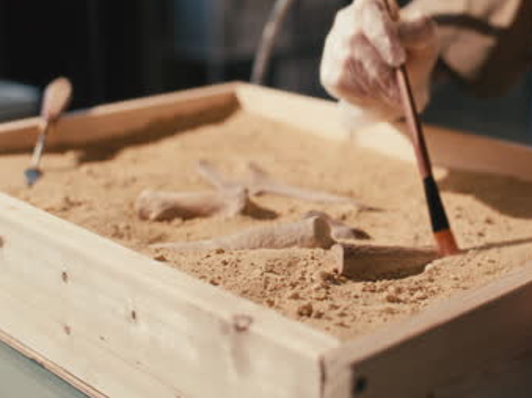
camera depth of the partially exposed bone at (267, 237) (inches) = 42.2
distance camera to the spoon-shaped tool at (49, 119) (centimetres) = 133.6
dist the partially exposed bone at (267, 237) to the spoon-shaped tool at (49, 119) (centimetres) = 38.7
